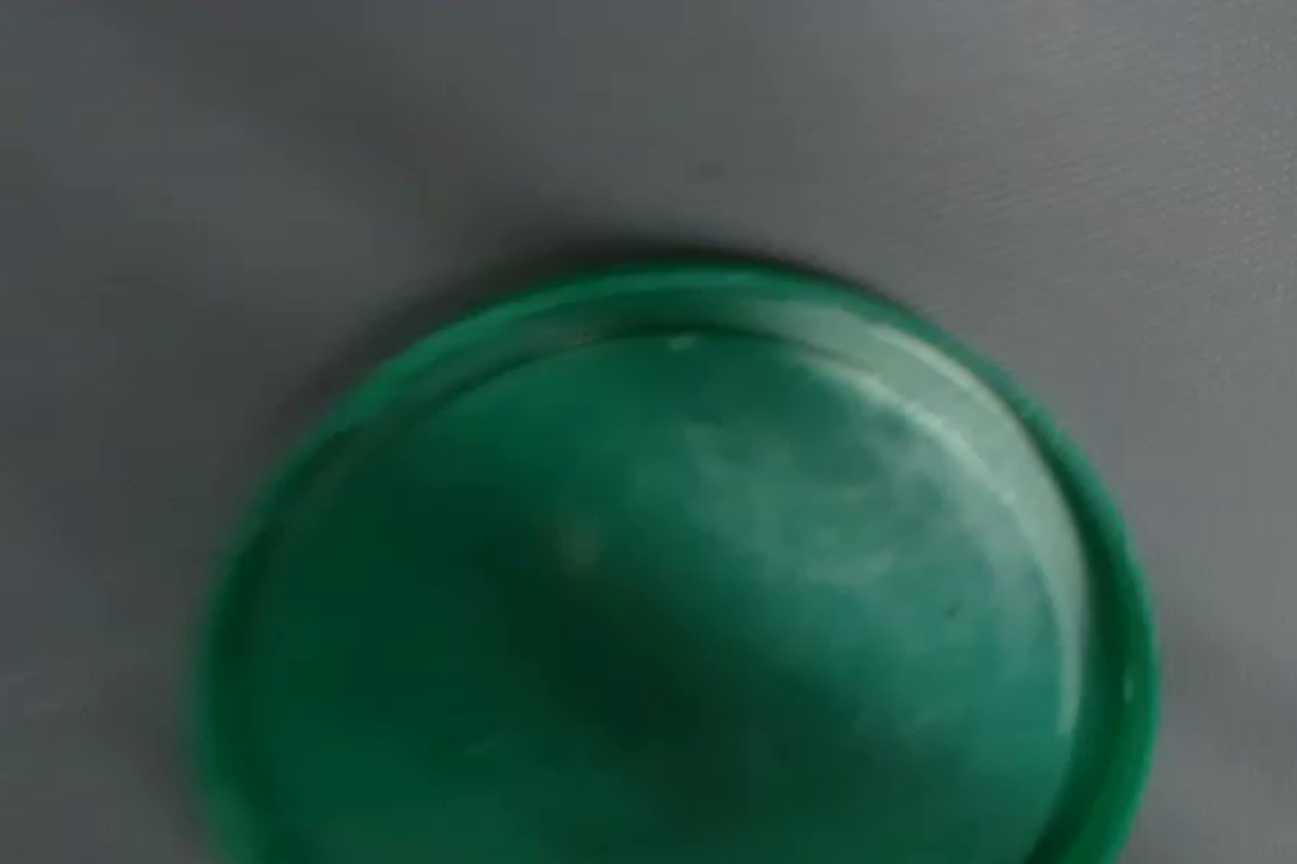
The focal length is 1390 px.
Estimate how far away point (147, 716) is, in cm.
13.4
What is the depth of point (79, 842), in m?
0.139
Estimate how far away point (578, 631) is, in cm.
12.9
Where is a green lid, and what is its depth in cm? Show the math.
Location: (688, 574)
Edges: (200, 697), (1136, 569)
Span in pixels = √((1136 - 200)² + (697 - 569)²) = 945 px
Physical span ≈ 8.5 cm
Distance from the camera = focal length · physical span / span in pixels = 1390 · 8.5 / 945 = 12.5 cm
